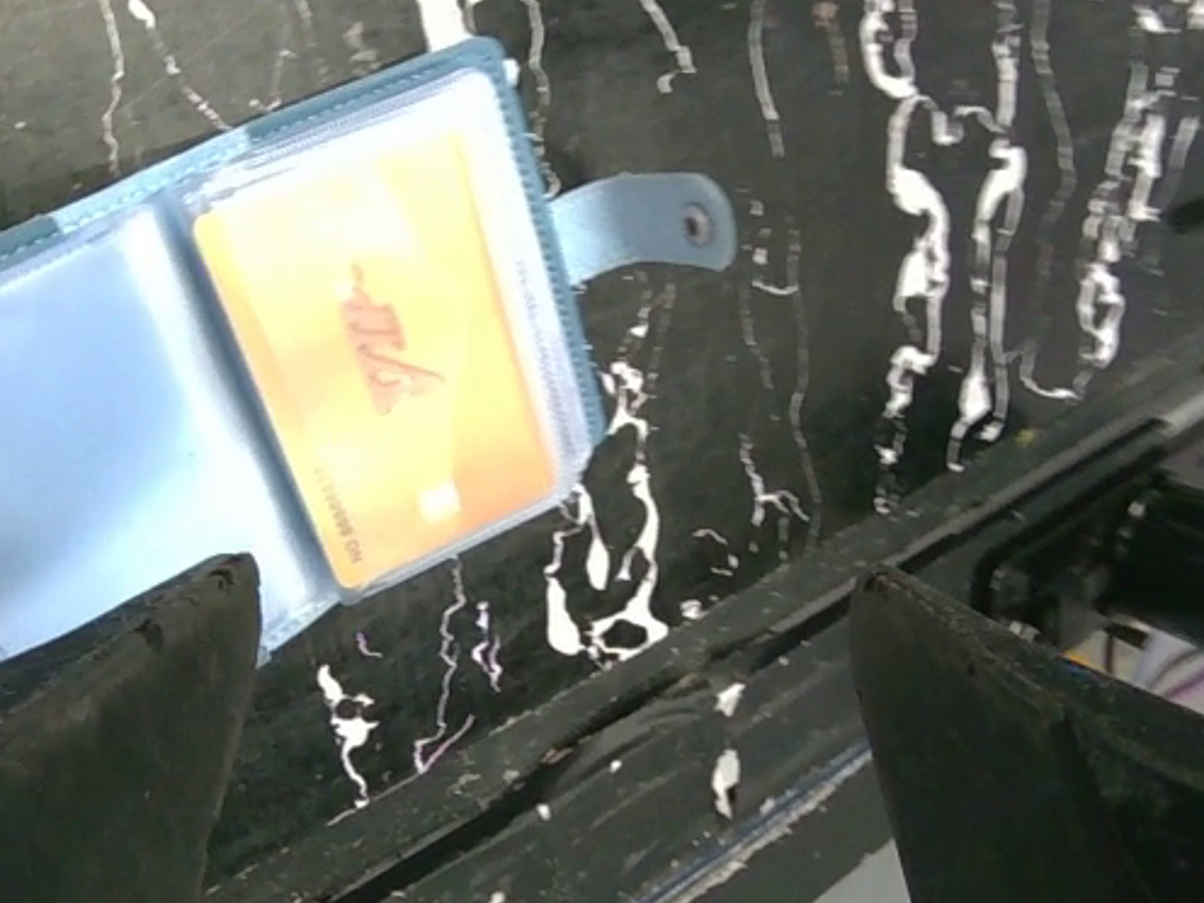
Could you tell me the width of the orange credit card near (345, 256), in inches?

~2.1in

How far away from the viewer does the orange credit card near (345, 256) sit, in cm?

~20.3cm

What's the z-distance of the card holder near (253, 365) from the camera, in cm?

~20.2cm

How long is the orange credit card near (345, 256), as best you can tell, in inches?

~3.4in

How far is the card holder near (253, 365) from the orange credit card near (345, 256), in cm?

~2.8cm

